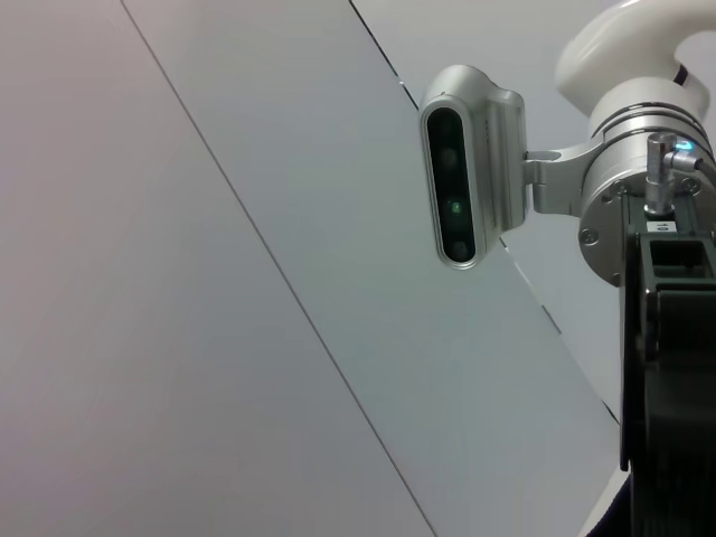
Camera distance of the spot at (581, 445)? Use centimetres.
78.9 cm

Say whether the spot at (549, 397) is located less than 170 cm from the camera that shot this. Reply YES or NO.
YES

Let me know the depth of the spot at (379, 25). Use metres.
0.832 m

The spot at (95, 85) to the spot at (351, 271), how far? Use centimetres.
27.2 cm

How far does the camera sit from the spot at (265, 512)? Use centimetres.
47.8 cm

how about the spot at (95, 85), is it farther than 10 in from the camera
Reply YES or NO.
YES

